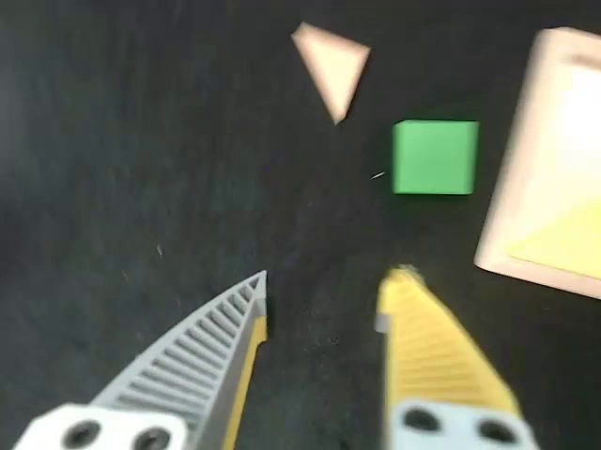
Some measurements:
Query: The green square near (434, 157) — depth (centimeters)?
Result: 21.2 centimeters
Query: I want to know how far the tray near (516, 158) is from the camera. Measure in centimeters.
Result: 21.6 centimeters
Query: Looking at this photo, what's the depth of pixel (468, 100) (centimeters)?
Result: 21.4 centimeters
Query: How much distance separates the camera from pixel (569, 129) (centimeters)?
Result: 21.2 centimeters
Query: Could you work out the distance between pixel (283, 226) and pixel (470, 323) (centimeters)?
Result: 11.6 centimeters
